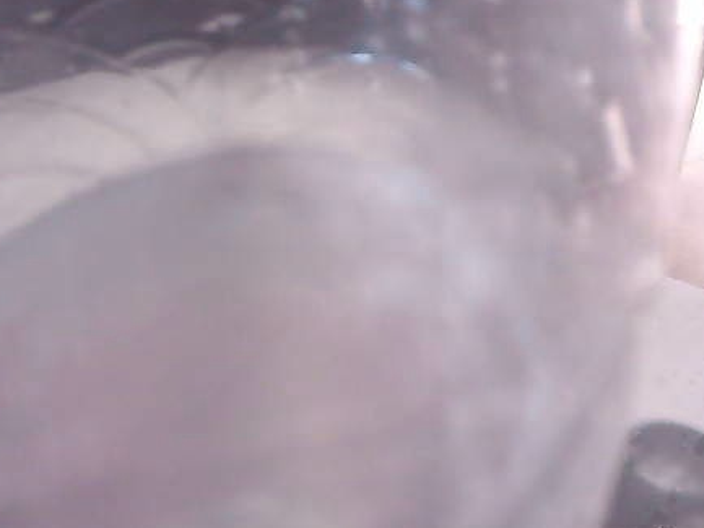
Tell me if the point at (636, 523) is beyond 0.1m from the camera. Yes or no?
Yes.
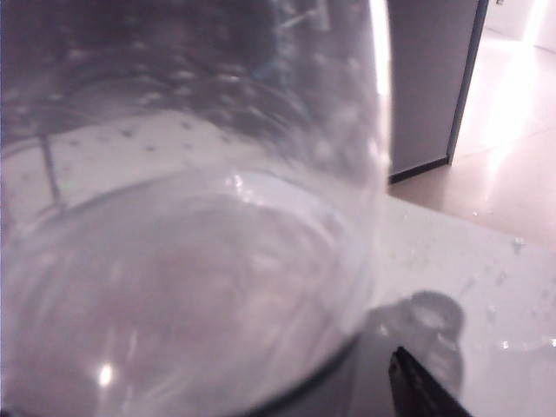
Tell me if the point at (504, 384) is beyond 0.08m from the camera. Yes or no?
Yes.
